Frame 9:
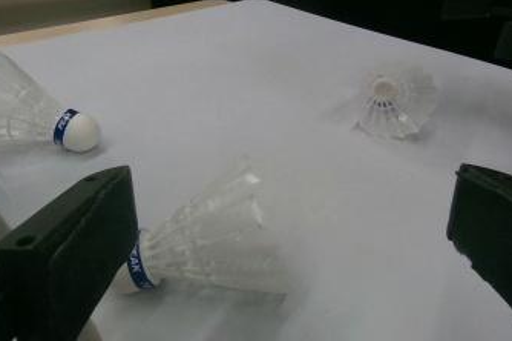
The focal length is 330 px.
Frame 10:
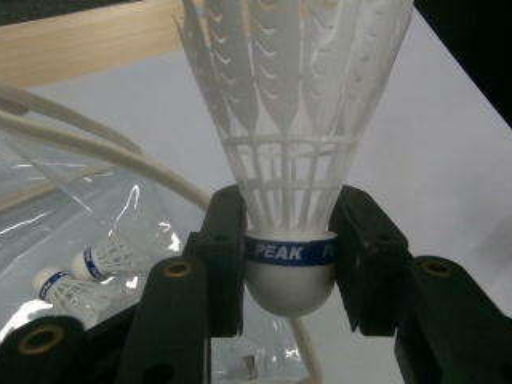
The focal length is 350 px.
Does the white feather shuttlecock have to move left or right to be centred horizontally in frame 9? Left
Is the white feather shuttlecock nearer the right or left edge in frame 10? Left
